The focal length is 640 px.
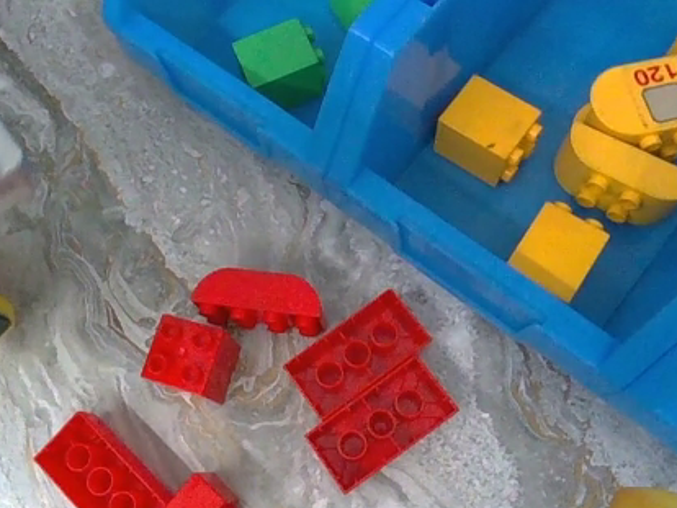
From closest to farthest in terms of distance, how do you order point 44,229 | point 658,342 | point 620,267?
1. point 658,342
2. point 620,267
3. point 44,229

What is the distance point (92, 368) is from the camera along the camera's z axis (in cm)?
32.5

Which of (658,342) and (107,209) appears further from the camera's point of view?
(107,209)

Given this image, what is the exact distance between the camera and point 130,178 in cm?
36.1

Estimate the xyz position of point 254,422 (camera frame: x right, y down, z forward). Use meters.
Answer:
(-0.042, 0.084, 0.312)

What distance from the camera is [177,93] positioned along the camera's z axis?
0.351 metres

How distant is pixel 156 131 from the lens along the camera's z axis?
14.58 inches

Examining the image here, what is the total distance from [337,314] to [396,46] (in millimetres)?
138

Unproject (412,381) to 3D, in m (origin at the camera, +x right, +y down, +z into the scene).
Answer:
(0.034, 0.059, 0.296)

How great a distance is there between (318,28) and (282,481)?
256 millimetres

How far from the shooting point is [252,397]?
0.316 metres

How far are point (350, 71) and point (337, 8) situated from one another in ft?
0.451

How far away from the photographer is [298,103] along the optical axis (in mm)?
363

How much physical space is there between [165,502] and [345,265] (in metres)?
0.146

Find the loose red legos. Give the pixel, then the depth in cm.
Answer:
(373, 379), 29.5 cm

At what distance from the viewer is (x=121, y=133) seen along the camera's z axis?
37.1 centimetres

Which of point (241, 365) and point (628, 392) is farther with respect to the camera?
point (241, 365)

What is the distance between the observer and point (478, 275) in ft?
0.906
